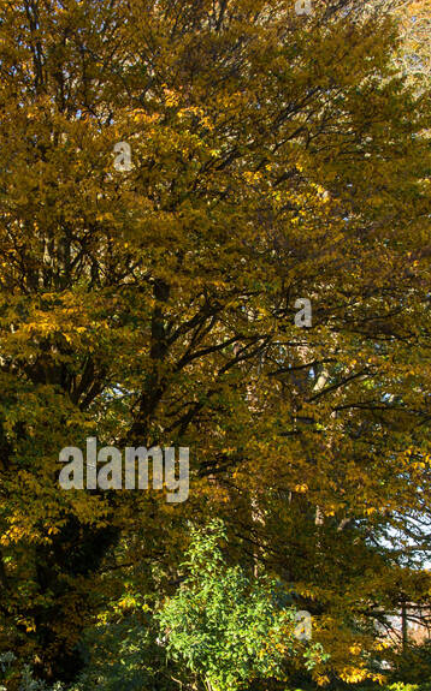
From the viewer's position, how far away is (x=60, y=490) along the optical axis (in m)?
11.8

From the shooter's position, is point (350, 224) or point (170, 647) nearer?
point (170, 647)

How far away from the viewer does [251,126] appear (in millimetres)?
13870

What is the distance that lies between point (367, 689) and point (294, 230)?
16.3 feet

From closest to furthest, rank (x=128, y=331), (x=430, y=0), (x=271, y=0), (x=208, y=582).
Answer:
(x=208, y=582) → (x=128, y=331) → (x=271, y=0) → (x=430, y=0)

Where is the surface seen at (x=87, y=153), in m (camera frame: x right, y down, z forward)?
(-1.40, -2.06, 12.60)

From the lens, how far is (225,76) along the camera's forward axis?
13.9 metres

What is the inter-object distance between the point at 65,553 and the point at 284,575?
272 cm

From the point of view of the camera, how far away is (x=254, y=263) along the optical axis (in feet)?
42.1

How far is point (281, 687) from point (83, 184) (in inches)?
247

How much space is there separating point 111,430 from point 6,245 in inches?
98.9

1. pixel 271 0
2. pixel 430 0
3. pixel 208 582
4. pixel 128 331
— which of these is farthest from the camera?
pixel 430 0

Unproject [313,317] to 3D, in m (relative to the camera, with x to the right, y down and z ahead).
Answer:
(1.14, -0.30, 13.59)

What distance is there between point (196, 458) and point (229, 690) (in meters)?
5.15

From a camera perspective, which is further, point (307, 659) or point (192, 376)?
point (192, 376)

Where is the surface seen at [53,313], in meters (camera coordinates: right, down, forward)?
(-1.63, -0.32, 11.43)

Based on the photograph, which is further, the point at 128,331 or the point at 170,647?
the point at 128,331

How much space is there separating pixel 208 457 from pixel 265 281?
2.37m

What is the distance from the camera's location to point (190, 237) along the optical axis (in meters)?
12.5

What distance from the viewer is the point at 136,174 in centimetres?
1306

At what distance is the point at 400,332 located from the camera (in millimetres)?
13714

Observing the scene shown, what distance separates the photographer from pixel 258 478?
13.1m

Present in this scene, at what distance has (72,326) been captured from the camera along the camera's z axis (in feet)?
37.8
